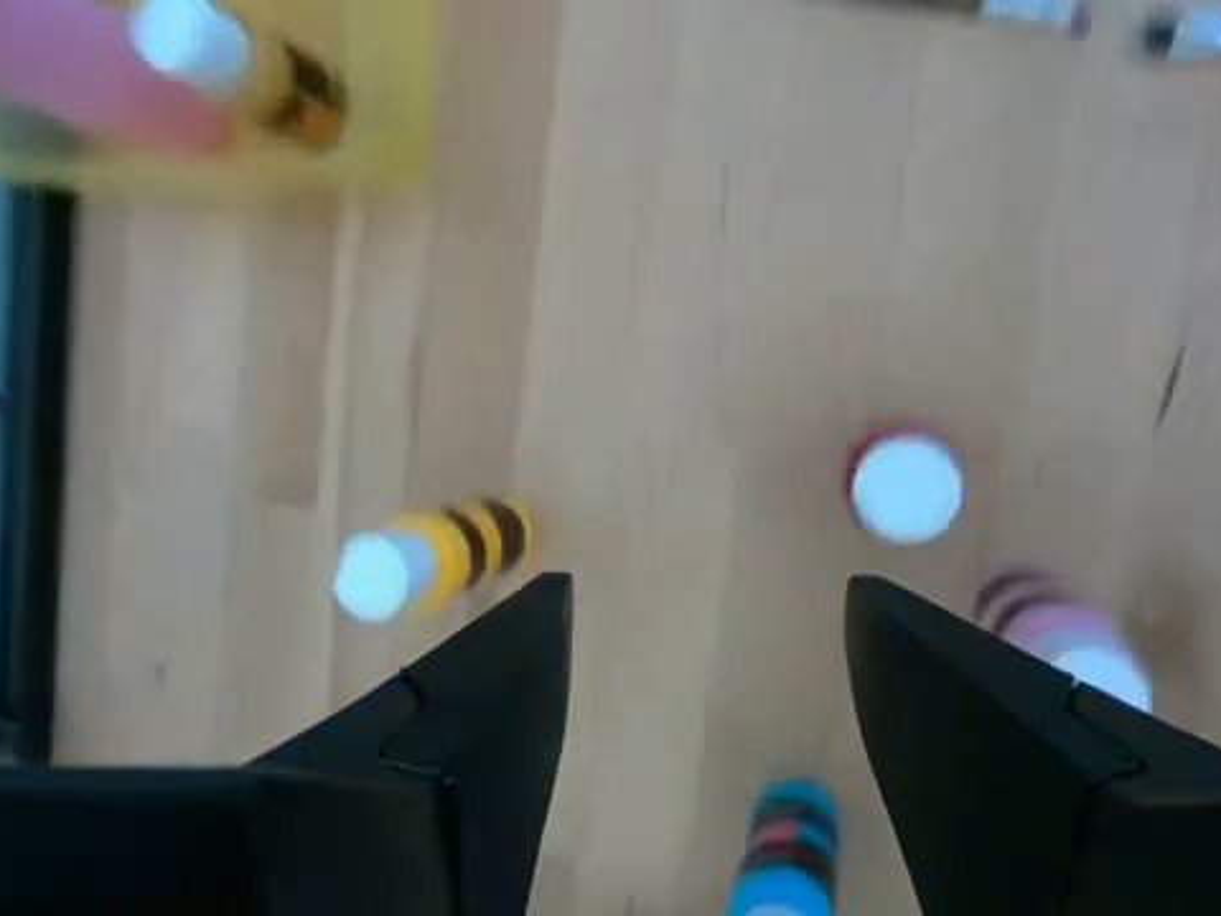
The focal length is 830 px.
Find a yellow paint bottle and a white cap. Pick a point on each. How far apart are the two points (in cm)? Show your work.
Yellow paint bottle: pixel (415, 561), depth ≈ 26.1 cm
White cap: pixel (909, 474), depth ≈ 21.3 cm
Offset in the image plane ≈ 14.3 cm
Depth offset = 26.1 - 21.3 = 4.8 cm
Straight-line distance = sqrt(offset in the image plane^2 + depth offset^2) = sqrt(14.3^2 + 4.8^2) = 15.1 cm
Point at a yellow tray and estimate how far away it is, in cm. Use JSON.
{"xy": [16, 148], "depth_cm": 33.2}
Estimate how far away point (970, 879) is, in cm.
7.5
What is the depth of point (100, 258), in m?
0.40
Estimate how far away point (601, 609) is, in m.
0.34
